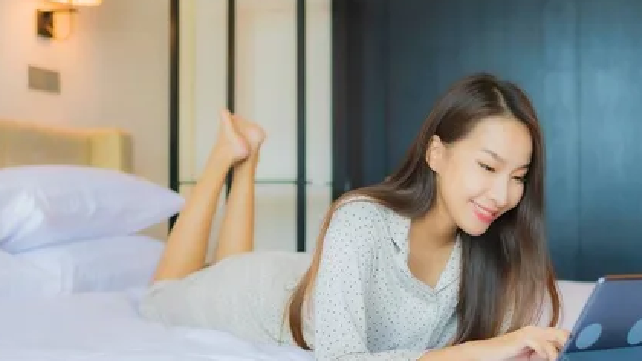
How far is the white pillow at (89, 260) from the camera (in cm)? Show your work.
Opposite edges: (16, 256), (162, 242)
Physical size ≈ 33.7 cm
Apparent size = √((162 - 16)² + (256 - 242)²) = 147 px
Focal length ≈ 910 px
Distance = focal length · physical size / apparent size = 910 · 33.7 / 147 = 208.6 cm
